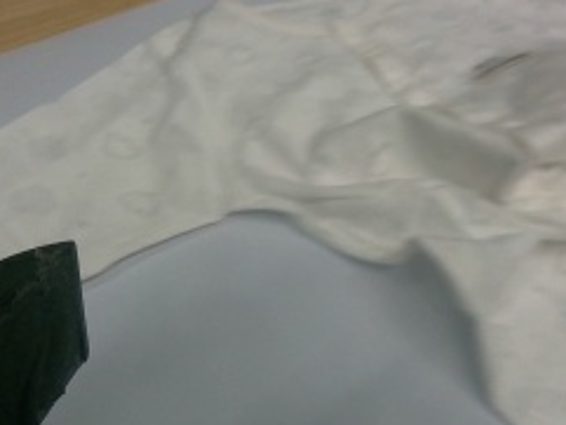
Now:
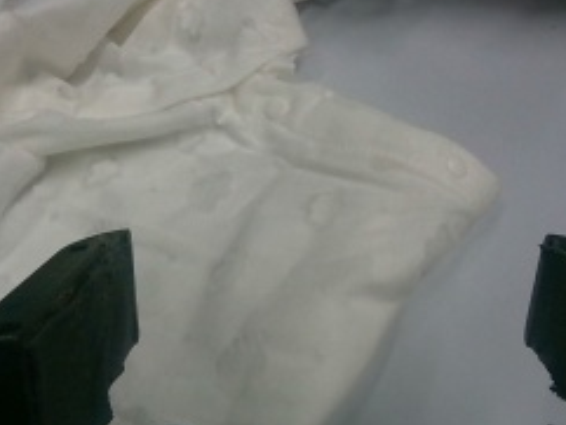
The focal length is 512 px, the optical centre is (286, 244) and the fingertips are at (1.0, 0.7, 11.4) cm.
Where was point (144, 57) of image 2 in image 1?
out of view
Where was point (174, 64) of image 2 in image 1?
out of view
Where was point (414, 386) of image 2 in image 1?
out of view
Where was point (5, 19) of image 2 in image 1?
[558, 132]
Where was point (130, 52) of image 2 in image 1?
out of view
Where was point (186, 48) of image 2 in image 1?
out of view
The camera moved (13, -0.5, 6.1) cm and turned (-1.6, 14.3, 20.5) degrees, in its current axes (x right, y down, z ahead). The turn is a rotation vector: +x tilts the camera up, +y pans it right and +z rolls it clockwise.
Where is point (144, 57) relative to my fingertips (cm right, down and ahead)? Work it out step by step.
Match in image 1: out of view, so can't triangulate
Depth by eye ≈ 22.0 cm
Right of the camera = (x − centre x) × depth / focal length = (144 − 286) × 22.0 / 512 = -6.1 cm
Down from the camera = (y − centre y) × depth / focal length = (57 − 244) × 22.0 / 512 = -8.0 cm
From the fingertips = (right, down, depth) − fingertips = (-6.1, -8.0, 22.0) − (1.0, 0.7, 11.4) = (-7.1, -8.7, 10.6) cm
Is that point where the fingertips would close? no
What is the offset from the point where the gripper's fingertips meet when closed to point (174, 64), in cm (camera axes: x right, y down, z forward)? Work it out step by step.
Match in image 1: out of view, so can't triangulate
Depth by eye ≈ 21.9 cm
Right of the camera = (x − centre x) × depth / focal length = (174 − 286) × 21.9 / 512 = -4.8 cm
Down from the camera = (y − centre y) × depth / focal length = (64 − 244) × 21.9 / 512 = -7.7 cm
From the fingertips = (right, down, depth) − fingertips = (-4.8, -7.7, 21.9) − (1.0, 0.7, 11.4) = (-5.8, -8.4, 10.5) cm
Is that point where the fingertips would close? no
